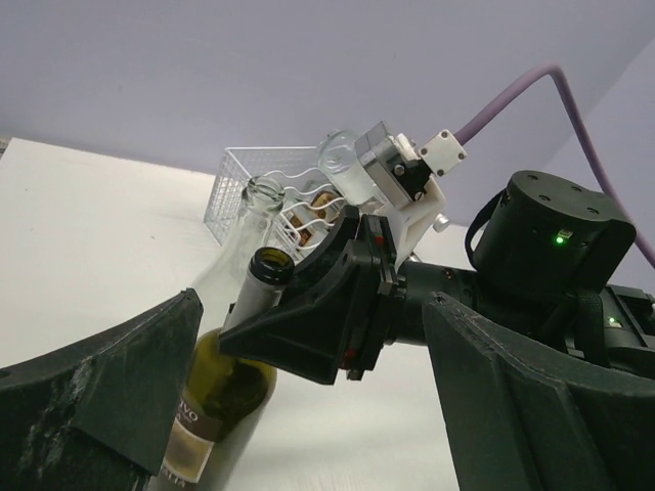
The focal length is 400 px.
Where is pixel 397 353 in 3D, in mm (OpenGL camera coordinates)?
(111, -169, -656)

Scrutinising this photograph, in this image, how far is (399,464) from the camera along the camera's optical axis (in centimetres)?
51.2

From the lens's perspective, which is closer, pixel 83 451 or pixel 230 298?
pixel 83 451

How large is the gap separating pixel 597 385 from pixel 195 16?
2.322 ft

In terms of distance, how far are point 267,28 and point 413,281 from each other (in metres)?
0.563

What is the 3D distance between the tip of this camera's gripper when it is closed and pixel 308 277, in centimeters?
12.4

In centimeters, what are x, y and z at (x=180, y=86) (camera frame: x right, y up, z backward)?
(-25.4, 27.8, -67.5)

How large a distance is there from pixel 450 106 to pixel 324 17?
1.078 ft

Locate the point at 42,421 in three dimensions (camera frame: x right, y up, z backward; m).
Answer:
(-0.049, -0.029, -0.067)

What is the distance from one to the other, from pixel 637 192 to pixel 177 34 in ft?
3.098

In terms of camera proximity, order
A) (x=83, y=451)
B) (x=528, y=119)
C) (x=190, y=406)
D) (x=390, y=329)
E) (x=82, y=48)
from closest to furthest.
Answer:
(x=83, y=451) → (x=390, y=329) → (x=190, y=406) → (x=82, y=48) → (x=528, y=119)

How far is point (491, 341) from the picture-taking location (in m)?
0.095

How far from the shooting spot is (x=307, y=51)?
686mm

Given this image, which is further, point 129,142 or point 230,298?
point 129,142

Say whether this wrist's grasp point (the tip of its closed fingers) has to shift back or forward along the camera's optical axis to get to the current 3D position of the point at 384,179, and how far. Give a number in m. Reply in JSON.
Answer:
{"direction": "forward", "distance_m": 0.069}

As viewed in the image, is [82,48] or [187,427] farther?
[82,48]

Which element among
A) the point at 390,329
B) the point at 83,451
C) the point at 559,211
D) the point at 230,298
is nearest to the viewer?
the point at 83,451

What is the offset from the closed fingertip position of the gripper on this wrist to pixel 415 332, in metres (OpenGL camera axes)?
(0.061, -0.035, -0.111)

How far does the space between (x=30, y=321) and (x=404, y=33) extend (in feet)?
2.335

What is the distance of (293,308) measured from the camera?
0.250m

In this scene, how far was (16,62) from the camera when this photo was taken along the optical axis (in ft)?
1.949

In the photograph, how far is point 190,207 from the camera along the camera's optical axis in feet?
2.332

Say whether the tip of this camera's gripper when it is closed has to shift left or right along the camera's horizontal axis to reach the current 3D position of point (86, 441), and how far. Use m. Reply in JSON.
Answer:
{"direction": "left", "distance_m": 0.043}

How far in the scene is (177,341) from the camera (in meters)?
0.128

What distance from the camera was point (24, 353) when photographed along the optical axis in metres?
0.426

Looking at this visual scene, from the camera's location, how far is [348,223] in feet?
0.877

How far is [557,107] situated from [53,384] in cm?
107.1
